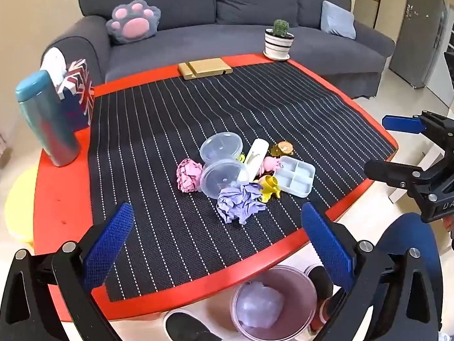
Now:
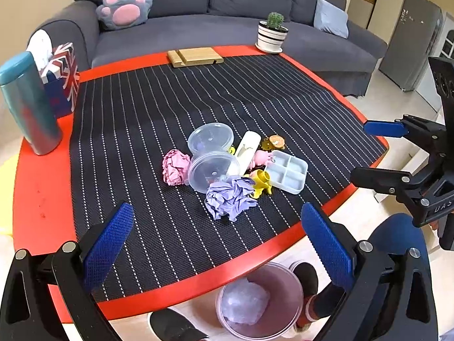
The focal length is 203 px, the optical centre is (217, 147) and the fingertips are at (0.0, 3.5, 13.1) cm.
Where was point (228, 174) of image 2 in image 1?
[238, 181]
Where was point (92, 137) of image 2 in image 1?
[109, 149]
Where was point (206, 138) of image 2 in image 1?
[217, 147]
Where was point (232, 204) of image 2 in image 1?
[241, 208]
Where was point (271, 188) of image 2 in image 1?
[280, 192]
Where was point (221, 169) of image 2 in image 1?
[231, 175]
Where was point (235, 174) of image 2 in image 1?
[244, 180]
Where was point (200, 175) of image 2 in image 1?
[212, 182]
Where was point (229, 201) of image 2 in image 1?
[239, 205]
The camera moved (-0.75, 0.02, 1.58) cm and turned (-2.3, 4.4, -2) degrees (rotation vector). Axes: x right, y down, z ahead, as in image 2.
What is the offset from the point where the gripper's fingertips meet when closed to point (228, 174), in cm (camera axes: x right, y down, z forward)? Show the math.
Match in image 1: (238, 181)
Lens distortion: small
Corrected for the turn = (238, 181) rotated by (2.3, -4.4, 2) degrees = (221, 173)
Parallax in x = 221 - 228 = -7 px, too small to triangulate
Depth by eye ≈ 23.5 cm
Right of the camera = (x - centre x) * depth / focal length = (228 - 217) * 23.5 / 203 = 1.3 cm
Down from the camera = (y - centre y) * depth / focal length = (174 - 147) * 23.5 / 203 = 3.1 cm
Offset = (right, down, depth) - fingertips = (1.3, 3.1, 23.5) - (0.0, 3.5, 13.1) = (1.3, -0.4, 10.4) cm
Between the fingers? no
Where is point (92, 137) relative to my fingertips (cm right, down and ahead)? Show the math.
Match in image 1: (109, 149)
Lens distortion: too large to triangulate
Depth by eye ≈ 26.8 cm
Right of the camera ≈ -19.1 cm
Down from the camera ≈ -1.5 cm
Offset = (right, down, depth) - fingertips = (-19.1, -1.5, 26.8) - (0.0, 3.5, 13.1) = (-19.1, -5.0, 13.7) cm
Between the fingers? no
